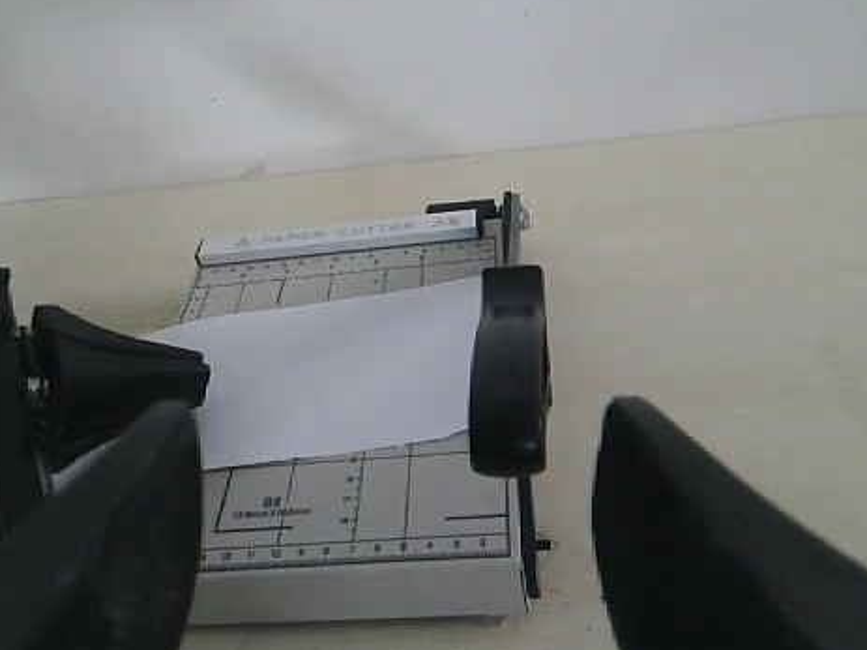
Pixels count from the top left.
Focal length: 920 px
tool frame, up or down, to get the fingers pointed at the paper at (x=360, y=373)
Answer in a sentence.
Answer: In the end effector's frame, the vertical direction toward the paper at (x=360, y=373) is down.
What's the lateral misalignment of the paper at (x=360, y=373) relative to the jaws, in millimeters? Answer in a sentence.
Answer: Measured sideways from the fingers, the position of the paper at (x=360, y=373) is 16 mm to the left.
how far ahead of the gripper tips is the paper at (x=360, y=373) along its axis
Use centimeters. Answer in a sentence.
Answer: The gripper's remaining advance to be level with the paper at (x=360, y=373) is 28.0 cm.
